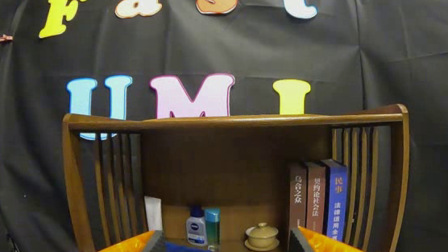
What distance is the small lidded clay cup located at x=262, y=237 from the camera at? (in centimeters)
59.1 cm.
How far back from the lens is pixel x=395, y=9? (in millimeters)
904 mm.
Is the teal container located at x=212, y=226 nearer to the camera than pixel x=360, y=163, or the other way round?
Pixel x=360, y=163.
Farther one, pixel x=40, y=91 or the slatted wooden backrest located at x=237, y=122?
Pixel x=40, y=91.
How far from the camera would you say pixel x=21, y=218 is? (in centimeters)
96.9 cm.
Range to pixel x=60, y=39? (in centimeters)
106.9 cm.
